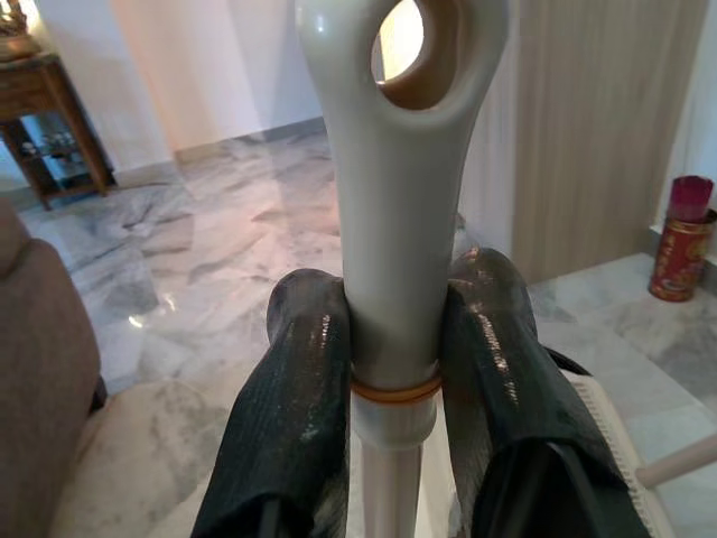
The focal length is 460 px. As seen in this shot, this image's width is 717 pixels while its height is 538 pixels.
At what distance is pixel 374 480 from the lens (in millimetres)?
121

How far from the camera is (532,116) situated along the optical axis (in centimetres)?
100.2

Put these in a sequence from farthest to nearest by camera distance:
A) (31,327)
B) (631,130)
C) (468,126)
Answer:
1. (631,130)
2. (31,327)
3. (468,126)

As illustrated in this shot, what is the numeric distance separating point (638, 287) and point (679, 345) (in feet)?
0.723

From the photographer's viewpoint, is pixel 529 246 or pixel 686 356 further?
pixel 529 246

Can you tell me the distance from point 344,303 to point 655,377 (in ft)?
3.634

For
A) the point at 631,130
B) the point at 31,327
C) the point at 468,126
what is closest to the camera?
the point at 468,126

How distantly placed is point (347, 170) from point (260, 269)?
5.036ft

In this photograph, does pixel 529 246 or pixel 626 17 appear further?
pixel 529 246

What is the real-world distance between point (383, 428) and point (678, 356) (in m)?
1.150

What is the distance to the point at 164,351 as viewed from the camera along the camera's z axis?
1290 mm

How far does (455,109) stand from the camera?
0.066m

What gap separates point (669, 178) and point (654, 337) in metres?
0.433

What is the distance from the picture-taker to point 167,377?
1200 mm

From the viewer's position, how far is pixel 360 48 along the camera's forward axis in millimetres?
58

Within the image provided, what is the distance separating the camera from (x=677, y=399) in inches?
36.12

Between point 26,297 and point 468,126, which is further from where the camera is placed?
point 26,297

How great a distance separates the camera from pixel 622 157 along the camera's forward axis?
1126 mm

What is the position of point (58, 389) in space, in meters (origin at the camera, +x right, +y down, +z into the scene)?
(-0.616, 0.251, 0.925)

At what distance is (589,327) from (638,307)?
152 mm

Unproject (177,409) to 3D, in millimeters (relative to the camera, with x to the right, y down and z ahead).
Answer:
(-445, 347, 1101)

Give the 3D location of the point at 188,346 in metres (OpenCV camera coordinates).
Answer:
(-0.489, 0.228, 1.291)

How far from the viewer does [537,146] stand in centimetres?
104.6
